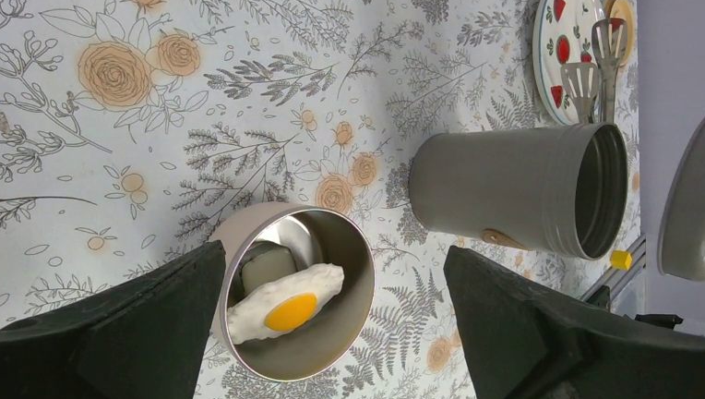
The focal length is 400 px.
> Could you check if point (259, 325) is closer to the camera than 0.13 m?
no
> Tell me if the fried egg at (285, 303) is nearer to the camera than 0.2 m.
no
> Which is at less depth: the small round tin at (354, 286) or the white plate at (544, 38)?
the small round tin
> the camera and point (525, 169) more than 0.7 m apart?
no
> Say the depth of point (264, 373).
0.245 m
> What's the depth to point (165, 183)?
0.257 m
